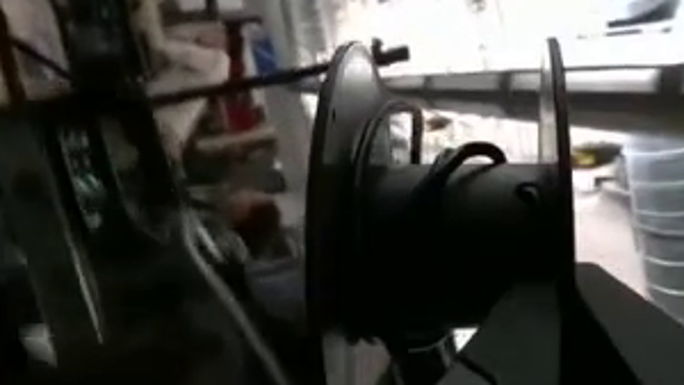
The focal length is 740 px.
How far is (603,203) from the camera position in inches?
147.37

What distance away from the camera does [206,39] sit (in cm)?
367.0

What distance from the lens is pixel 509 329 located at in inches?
3.11

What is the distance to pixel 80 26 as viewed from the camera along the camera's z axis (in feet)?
10.492

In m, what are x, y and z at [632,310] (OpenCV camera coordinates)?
(0.033, 0.014, 0.081)

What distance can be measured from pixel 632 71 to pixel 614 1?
620 mm

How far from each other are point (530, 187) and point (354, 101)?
1.36 inches

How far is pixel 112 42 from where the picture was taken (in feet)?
10.541

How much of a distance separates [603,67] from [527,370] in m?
2.451

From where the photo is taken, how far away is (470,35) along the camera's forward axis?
4.751 meters

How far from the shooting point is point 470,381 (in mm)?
69

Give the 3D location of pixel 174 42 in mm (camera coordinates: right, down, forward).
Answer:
(-754, -701, 3611)

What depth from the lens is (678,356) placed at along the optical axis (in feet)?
0.226

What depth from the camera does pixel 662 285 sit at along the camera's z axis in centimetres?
278.4

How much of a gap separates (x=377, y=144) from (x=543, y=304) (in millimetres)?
57

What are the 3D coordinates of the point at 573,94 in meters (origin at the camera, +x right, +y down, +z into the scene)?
(0.789, -0.335, 2.425)
